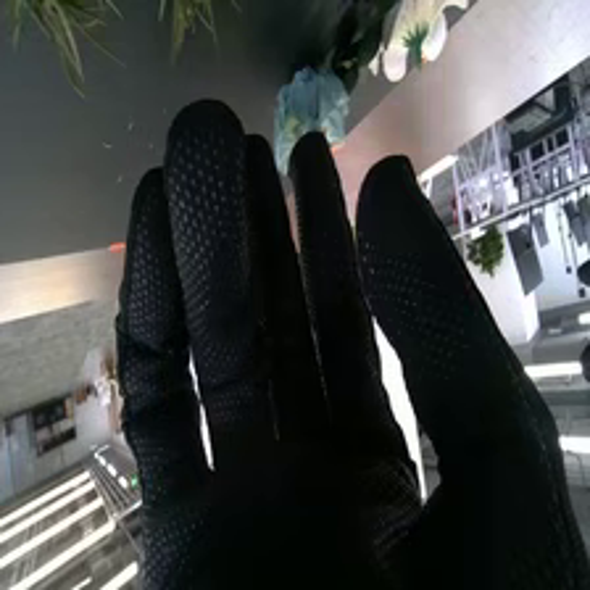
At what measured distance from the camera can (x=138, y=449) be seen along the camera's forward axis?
9.0 centimetres

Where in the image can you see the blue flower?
(312,111)

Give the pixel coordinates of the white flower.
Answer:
(417, 38)
